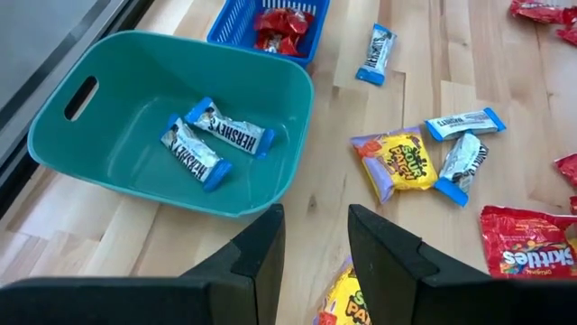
Operator: Seen from the camera, to align the gripper with the red candy near (529, 252), should I move the red candy near (529, 252) left or right?
1. left
2. right
Robot: 1. left
Operator: Is a rightward sweep from the image centre the one that risks meeting the red candy near (529, 252)?
1. no
2. yes
Robot: 2. yes
